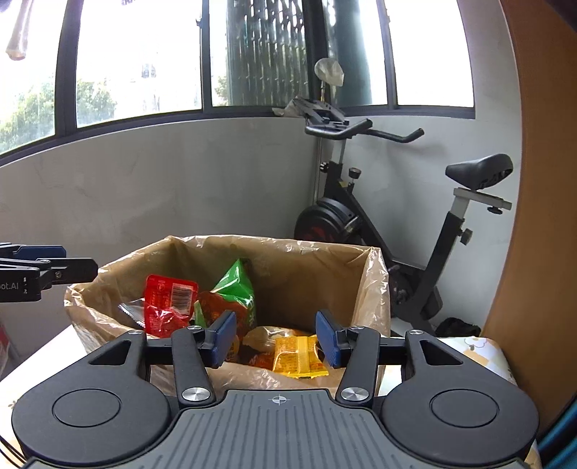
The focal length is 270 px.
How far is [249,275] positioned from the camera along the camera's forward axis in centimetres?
34.1

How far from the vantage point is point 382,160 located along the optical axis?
3.825ft

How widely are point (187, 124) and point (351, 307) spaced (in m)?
1.100

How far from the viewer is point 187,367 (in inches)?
2.72

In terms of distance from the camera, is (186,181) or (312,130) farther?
(186,181)

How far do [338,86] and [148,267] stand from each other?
4.841 ft

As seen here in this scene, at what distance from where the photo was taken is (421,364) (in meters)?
0.065

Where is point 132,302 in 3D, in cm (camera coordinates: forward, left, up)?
(28.6, 17.1, -5.8)

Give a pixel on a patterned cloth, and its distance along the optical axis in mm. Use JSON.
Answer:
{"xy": [483, 350], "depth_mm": 369}

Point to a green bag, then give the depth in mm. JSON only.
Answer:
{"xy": [236, 285], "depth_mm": 291}

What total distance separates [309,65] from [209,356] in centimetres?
184.8

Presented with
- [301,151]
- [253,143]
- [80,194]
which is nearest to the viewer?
[80,194]

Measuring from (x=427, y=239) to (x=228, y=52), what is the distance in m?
1.462

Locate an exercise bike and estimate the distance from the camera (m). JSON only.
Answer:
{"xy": [364, 220], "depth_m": 1.050}

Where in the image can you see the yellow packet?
(298, 357)

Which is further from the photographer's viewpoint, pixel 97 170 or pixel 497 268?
pixel 97 170

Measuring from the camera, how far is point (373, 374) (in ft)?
0.214

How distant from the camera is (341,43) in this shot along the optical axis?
4.154 feet

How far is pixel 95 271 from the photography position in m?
0.168

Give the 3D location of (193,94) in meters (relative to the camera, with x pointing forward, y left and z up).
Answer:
(1.158, 0.425, 0.813)

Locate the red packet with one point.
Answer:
(170, 305)

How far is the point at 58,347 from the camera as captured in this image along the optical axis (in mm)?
425
